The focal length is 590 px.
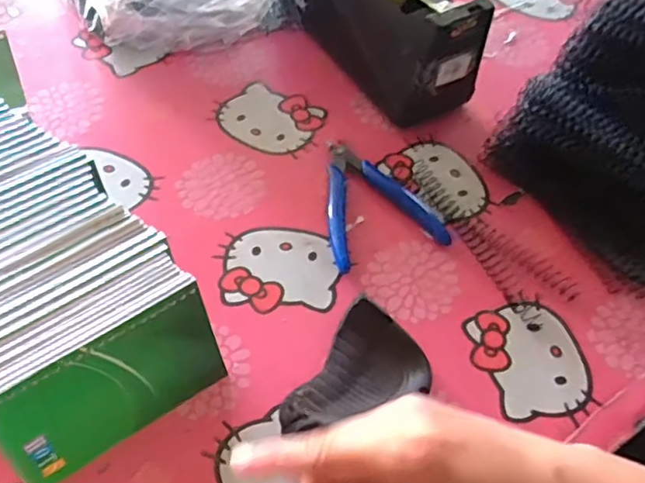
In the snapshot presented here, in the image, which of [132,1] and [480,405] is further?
[132,1]

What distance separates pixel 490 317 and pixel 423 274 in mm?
53

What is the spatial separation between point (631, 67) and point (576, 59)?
0.038m

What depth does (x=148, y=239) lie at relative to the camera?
33.1cm

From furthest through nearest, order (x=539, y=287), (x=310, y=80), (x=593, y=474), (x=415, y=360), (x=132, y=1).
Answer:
(x=310, y=80)
(x=132, y=1)
(x=539, y=287)
(x=415, y=360)
(x=593, y=474)

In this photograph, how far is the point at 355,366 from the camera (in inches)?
14.67

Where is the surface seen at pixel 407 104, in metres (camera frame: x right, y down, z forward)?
(0.063, -0.106, 0.489)

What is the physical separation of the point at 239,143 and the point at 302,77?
0.099m

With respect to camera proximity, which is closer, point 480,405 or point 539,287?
point 480,405

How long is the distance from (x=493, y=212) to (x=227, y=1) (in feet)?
0.889

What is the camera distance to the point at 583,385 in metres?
0.399

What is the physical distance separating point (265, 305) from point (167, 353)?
8.9 centimetres

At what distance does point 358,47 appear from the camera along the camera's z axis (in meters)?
0.503

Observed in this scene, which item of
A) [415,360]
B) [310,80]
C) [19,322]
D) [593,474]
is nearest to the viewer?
[593,474]

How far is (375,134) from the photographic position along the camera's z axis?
504mm

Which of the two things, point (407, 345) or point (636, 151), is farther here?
point (636, 151)

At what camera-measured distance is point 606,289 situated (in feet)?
1.455

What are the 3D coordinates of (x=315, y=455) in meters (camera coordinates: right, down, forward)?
(-0.004, 0.089, 0.239)

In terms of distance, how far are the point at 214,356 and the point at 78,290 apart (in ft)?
0.302

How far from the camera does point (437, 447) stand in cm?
23.5

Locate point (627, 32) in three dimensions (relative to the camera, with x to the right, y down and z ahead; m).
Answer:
(0.222, -0.153, 0.493)

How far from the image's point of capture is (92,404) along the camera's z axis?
0.307 meters

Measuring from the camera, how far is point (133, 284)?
315mm
